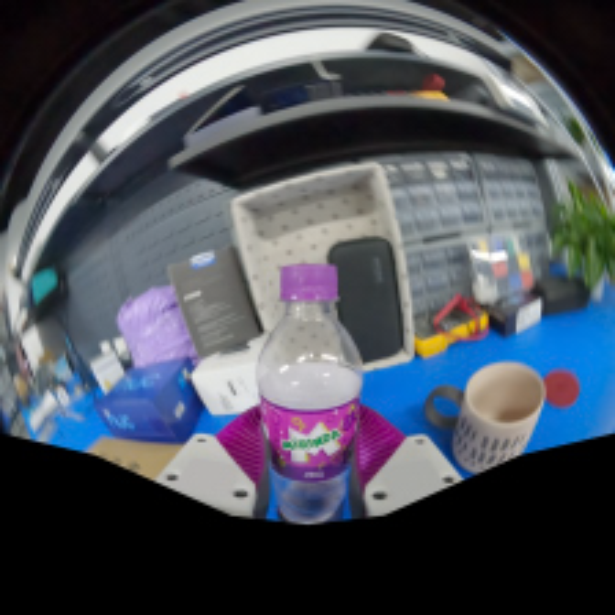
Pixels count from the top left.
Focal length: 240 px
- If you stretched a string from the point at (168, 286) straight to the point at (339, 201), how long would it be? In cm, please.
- 40.0 centimetres
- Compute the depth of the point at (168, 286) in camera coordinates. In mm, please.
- 470 millimetres
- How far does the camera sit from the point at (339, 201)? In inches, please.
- 16.0 inches
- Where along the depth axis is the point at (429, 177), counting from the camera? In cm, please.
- 39.1 centimetres
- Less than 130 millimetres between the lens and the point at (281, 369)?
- yes
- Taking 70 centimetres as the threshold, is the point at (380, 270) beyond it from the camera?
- no
